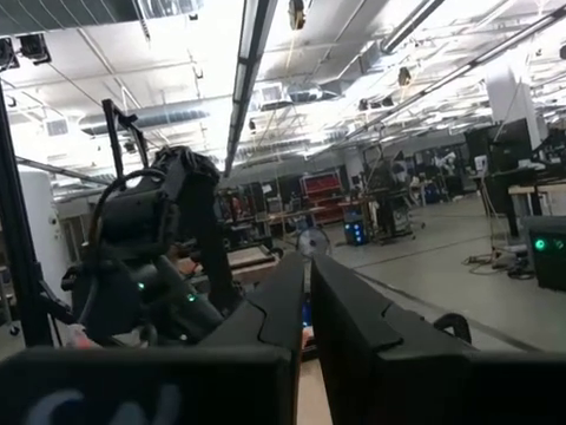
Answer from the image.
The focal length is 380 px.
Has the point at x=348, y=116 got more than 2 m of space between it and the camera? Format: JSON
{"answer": true}
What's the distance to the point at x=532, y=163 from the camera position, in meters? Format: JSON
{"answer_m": 3.35}
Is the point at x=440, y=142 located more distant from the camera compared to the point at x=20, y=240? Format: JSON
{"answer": true}
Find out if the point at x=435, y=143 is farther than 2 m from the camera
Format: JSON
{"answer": true}
